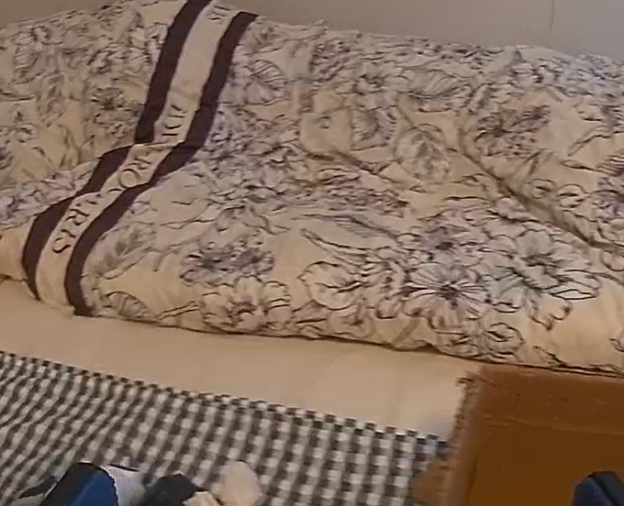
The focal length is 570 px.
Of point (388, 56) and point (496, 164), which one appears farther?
point (388, 56)

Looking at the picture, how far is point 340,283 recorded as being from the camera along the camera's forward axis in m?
0.586

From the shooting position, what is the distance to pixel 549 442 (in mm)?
334

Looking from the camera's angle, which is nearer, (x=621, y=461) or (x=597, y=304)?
(x=621, y=461)

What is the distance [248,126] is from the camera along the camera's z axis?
37.42 inches

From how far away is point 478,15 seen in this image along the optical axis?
1126 millimetres

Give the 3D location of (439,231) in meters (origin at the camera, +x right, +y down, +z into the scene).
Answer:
(0.146, -0.026, 0.642)

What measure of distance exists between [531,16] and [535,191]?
0.645 m

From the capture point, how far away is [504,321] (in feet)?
1.752

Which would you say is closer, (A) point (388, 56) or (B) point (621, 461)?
(B) point (621, 461)

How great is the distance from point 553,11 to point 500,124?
541 mm

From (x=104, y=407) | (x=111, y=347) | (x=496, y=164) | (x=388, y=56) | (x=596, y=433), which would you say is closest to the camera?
(x=596, y=433)

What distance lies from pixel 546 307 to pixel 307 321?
0.246 metres

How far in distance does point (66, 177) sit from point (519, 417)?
762 millimetres

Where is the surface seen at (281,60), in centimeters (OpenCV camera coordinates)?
(-5.8, -35.3, 99.2)

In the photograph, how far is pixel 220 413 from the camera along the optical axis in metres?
0.513

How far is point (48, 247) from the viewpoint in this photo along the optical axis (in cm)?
71.8

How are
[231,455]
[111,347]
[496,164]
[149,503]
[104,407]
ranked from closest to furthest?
[149,503] < [231,455] < [104,407] < [111,347] < [496,164]

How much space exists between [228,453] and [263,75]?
2.316ft

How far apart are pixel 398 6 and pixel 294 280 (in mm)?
840

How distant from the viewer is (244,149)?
908 millimetres

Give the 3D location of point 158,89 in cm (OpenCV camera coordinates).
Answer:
(-26.1, -28.0, 91.2)

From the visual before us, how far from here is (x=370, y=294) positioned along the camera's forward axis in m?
0.573
